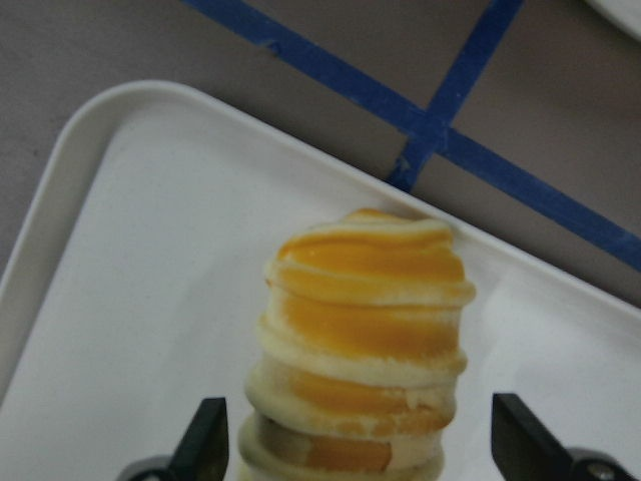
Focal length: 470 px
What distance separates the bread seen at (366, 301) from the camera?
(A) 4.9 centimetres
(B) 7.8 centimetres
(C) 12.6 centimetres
(C)

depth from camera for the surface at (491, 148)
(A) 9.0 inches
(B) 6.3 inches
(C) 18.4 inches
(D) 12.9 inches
(B)

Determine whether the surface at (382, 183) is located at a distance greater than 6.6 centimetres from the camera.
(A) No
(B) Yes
(B)

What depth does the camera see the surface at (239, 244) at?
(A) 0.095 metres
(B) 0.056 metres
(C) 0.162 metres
(C)

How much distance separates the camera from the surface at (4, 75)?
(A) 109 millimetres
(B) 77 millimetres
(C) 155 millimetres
(C)

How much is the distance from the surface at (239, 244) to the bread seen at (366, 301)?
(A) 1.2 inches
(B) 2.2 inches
(B)

